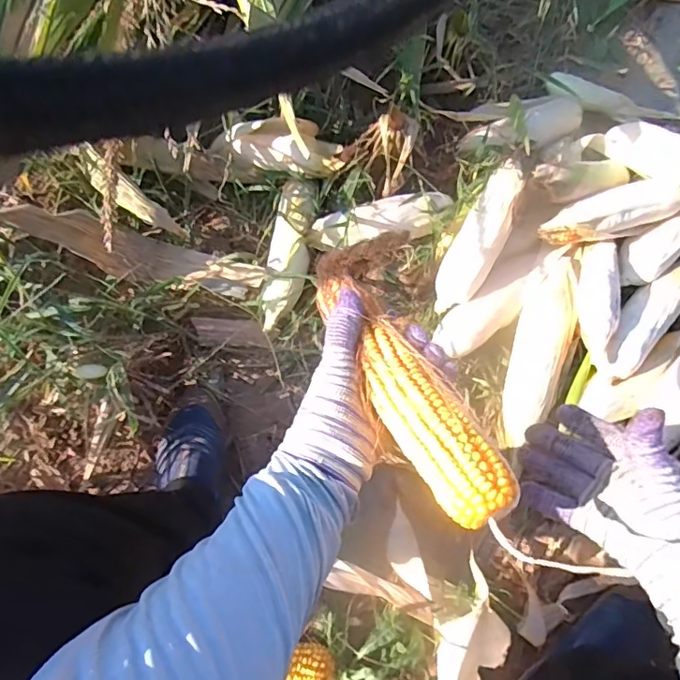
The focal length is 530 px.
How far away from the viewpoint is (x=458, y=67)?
0.81 meters

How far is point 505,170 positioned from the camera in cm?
70.5

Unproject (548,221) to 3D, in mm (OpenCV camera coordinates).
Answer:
(275, -156, 702)

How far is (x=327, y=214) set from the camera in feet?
2.48

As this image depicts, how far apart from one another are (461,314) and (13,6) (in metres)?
0.64

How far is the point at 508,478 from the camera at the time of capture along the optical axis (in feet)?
1.14

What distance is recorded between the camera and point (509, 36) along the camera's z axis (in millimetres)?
859

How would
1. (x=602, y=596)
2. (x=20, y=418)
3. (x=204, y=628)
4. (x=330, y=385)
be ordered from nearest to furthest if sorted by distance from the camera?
(x=204, y=628) → (x=330, y=385) → (x=602, y=596) → (x=20, y=418)

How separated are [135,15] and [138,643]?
23.18 inches

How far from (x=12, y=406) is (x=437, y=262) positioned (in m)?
0.59

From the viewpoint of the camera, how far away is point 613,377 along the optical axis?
2.171 feet

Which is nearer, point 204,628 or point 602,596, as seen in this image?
point 204,628

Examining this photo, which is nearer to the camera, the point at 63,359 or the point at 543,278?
the point at 63,359

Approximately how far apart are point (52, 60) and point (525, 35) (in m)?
0.70

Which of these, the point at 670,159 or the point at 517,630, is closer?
the point at 517,630

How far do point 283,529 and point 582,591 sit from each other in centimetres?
45.2

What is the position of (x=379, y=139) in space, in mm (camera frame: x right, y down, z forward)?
(53, -270, 715)

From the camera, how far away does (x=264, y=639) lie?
295mm

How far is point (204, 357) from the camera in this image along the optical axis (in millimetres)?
731

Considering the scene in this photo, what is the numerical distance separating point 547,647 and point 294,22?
2.784 ft

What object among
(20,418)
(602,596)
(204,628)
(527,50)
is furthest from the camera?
(527,50)

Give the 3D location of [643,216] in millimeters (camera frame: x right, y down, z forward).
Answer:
(390, -158, 684)

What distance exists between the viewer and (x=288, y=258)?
0.73 metres
